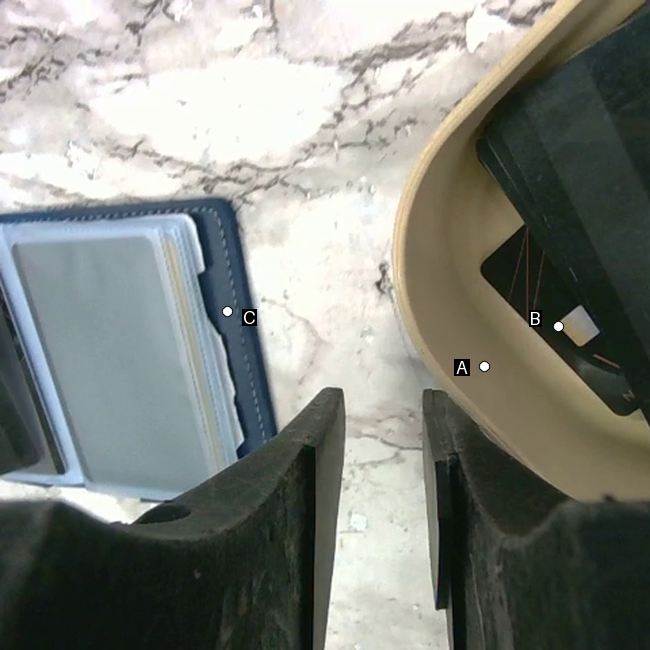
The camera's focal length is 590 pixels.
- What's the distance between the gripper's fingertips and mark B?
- 4.7 centimeters.
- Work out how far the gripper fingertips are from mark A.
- 2.9 centimeters.
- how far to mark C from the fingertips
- 5.8 centimeters.
